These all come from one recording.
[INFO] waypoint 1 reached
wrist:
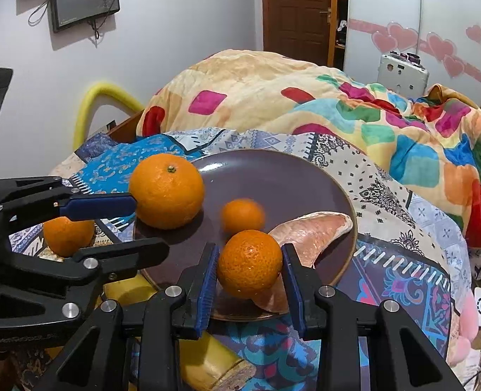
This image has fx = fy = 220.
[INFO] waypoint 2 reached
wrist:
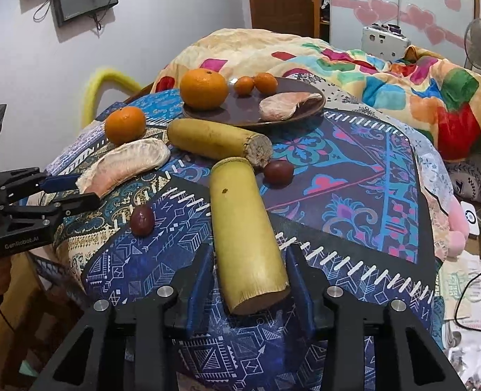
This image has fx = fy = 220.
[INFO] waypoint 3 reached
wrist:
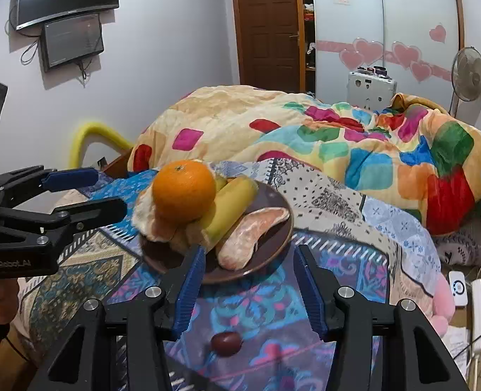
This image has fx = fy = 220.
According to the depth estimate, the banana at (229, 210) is 22.5 centimeters from the camera.
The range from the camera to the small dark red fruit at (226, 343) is 14.8 centimeters.
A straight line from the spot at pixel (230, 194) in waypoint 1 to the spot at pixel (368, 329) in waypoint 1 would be 17.7 centimeters long.
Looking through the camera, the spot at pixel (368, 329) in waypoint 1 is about 6.0 centimeters away.
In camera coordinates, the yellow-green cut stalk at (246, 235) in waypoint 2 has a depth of 11.5 centimeters.
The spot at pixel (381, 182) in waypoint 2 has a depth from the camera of 17.0 centimeters.
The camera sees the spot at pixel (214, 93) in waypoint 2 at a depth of 25.8 centimeters.
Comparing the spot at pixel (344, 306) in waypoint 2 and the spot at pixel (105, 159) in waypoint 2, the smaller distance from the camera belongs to the spot at pixel (344, 306) in waypoint 2.
